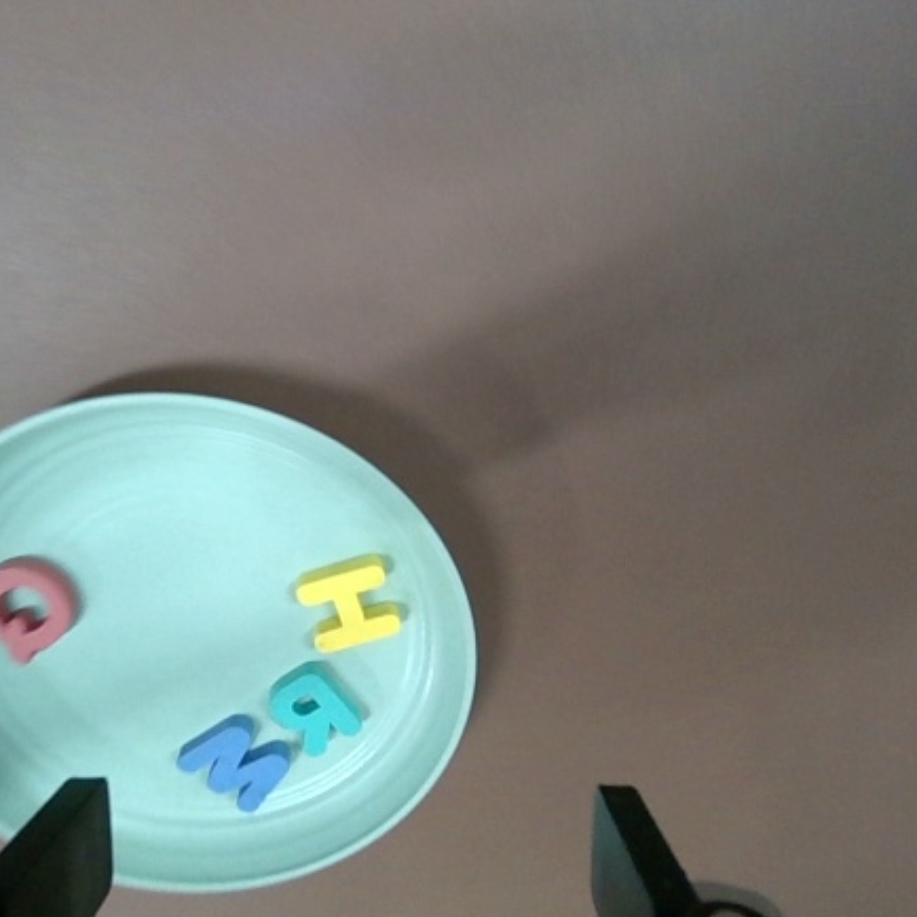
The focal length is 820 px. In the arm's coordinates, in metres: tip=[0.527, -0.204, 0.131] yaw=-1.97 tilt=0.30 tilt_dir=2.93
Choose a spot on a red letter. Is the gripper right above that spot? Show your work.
Red letter: at (24, 605)
Spot straight below the gripper: (352, 554)
Error right in the picture ≈ -0.116 m
Error up in the picture ≈ -0.015 m
Picture right, in the arm's axes = (cos(yaw), sin(yaw)) = (cos(-1.97), sin(-1.97)) = (-0.389, -0.921)
Picture up, in the arm's axes = (-sin(yaw), cos(yaw)) = (0.921, -0.389)
Move = error right * picture right + error up * picture up = -0.116 * (-0.389, -0.921) + (-0.015) * (0.921, -0.389) = (0.031, 0.113) m
Goal = tip + move = (0.527, -0.204) + (0.031, 0.113) = (0.558, -0.091) m
Distance to move = sqrt(0.031^2 + 0.113^2) = 0.117 m
Lined up (within 0.02 m)? 0.117 >= 0.02, so no
